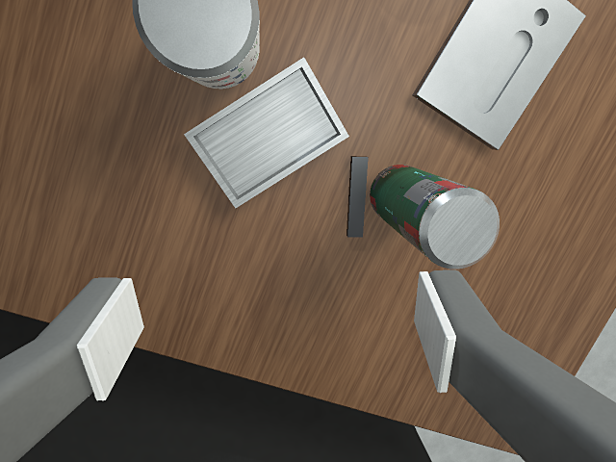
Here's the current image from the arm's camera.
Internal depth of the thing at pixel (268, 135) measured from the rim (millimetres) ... 19mm
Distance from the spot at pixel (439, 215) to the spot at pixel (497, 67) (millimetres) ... 187mm
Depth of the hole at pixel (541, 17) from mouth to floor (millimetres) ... 6mm
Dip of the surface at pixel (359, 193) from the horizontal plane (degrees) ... 0°
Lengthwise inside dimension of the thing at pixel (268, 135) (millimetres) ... 100mm
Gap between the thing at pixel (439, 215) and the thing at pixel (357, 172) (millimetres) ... 4mm
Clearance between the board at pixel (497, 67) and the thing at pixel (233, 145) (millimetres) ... 68mm
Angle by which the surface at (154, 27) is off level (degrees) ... 0°
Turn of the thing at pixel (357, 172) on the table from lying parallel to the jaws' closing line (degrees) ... 87°
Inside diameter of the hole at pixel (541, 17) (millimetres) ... 13mm
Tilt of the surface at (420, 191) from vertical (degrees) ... 0°
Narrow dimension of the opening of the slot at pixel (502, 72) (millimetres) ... 20mm
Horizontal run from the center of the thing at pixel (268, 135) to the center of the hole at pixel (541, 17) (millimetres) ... 248mm
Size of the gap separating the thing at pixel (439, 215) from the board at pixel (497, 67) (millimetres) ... 52mm
